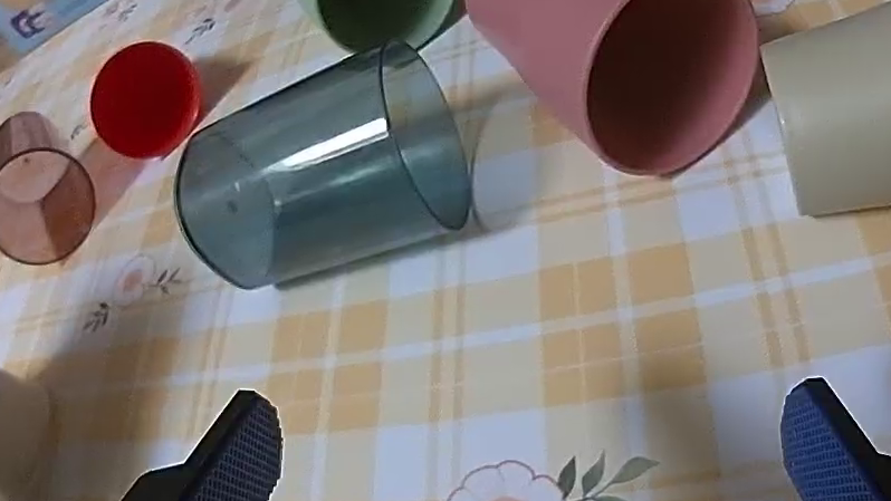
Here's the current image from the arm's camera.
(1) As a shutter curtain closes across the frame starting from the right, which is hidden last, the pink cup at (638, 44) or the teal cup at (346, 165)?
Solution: the teal cup
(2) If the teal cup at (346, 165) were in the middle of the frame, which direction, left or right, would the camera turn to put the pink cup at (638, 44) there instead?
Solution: right
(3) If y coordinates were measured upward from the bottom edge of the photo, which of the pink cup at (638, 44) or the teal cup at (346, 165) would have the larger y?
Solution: the pink cup
